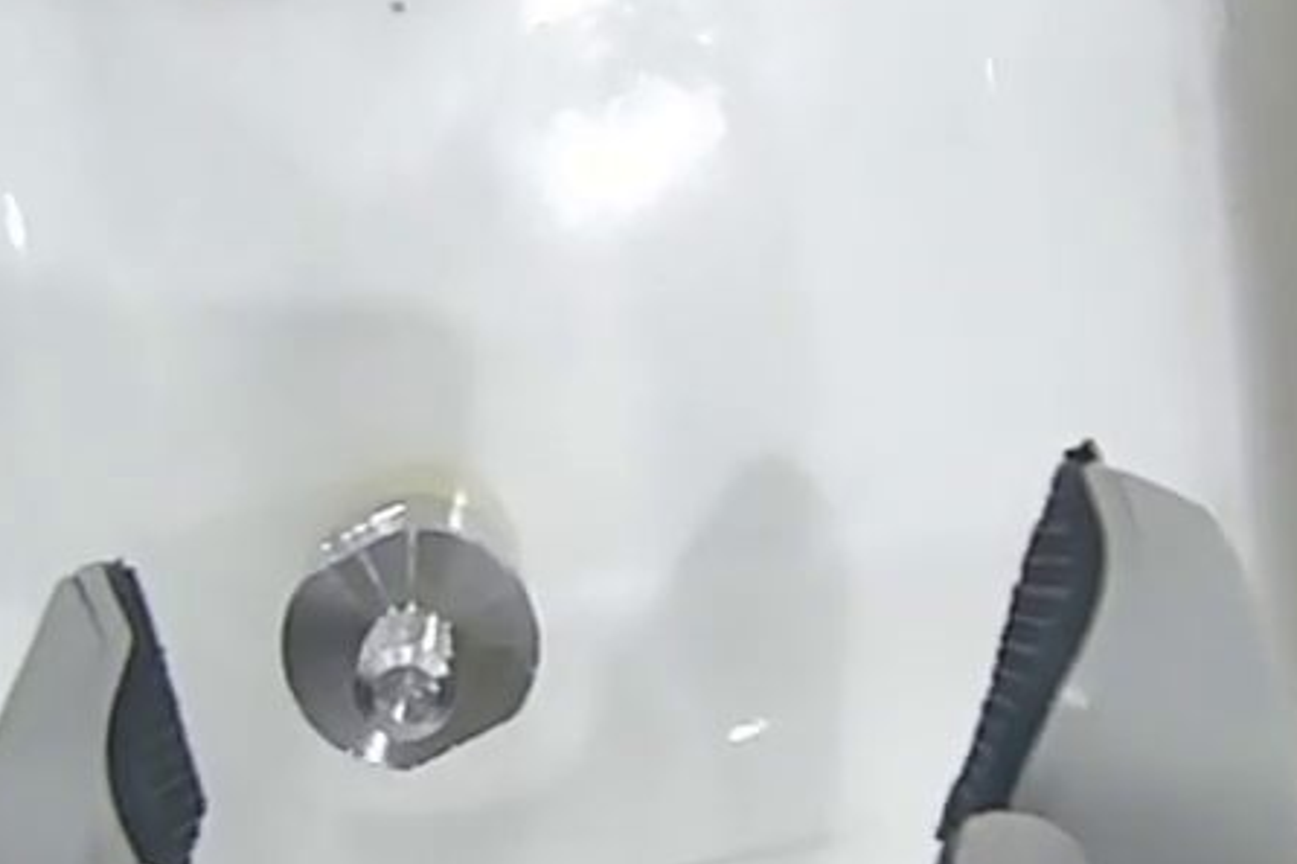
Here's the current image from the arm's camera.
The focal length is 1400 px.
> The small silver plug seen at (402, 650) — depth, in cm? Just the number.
13.1
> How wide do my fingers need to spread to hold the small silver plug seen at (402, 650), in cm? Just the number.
2.5
